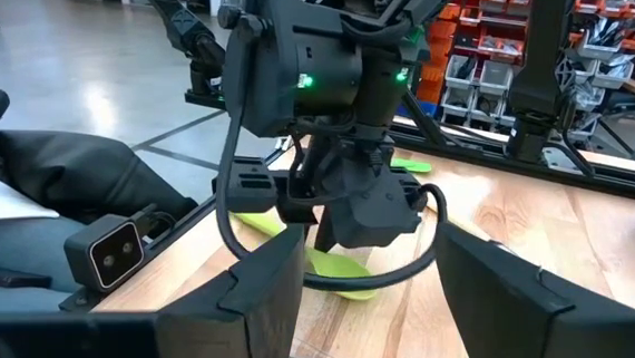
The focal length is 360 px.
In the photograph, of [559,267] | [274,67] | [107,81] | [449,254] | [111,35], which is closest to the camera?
[449,254]

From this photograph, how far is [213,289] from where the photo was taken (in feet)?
0.219

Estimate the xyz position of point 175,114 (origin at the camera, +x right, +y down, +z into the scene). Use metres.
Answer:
(-1.111, -0.508, 2.875)

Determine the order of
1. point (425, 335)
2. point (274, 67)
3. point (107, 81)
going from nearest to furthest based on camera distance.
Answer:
1. point (274, 67)
2. point (425, 335)
3. point (107, 81)

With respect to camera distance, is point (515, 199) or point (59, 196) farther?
point (59, 196)

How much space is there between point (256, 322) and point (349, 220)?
0.182 metres

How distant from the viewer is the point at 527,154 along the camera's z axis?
548 mm

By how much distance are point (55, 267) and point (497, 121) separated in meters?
2.114

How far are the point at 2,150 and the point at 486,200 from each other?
2.795 ft

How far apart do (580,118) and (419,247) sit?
1969mm

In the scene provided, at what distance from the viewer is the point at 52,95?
2.994m

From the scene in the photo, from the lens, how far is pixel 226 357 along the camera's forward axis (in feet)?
0.169

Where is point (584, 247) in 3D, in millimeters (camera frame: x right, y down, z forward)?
(308, 78, 399)

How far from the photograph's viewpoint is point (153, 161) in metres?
2.189

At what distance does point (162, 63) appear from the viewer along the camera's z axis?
4.140 metres

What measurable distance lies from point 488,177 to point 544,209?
0.093 metres

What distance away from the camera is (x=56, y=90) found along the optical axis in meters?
3.079

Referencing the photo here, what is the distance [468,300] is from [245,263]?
0.052 metres

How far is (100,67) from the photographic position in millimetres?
3772

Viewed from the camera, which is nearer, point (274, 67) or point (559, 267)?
point (274, 67)

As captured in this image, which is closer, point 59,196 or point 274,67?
point 274,67

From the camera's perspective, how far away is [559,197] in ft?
1.636

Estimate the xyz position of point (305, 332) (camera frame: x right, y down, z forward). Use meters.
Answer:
(-0.009, 0.119, 0.281)
